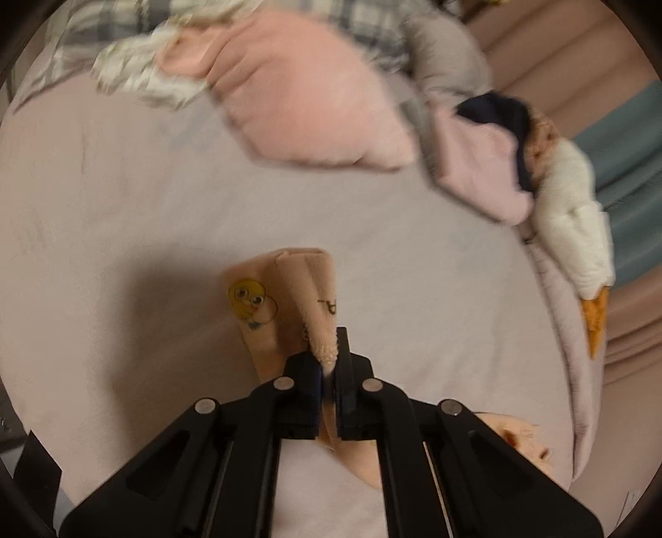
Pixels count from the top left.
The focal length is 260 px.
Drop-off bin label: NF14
What distance separates the spot at pixel x=497, y=112 from the camera?
=> Looking through the camera, the spot at pixel x=497, y=112 is about 392 millimetres away.
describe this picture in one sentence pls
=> A black two-finger gripper pinches a peach-orange printed cloth above a pale, fabric-covered surface, with pillows and other soft items along the far edge.
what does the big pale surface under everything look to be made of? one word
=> Fabric
Looking at this photo, what's the depth of pixel x=179, y=225?
=> From where the picture was taken, pixel x=179, y=225 is about 145 millimetres away.
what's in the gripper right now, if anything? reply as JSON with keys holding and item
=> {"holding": true, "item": "peach-orange cloth with a cartoon print"}
distance from camera to the pink cushion at pixel x=298, y=104?
=> The pink cushion at pixel x=298, y=104 appears at a camera distance of 167 millimetres.
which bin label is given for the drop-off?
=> The drop-off bin label is NF14.
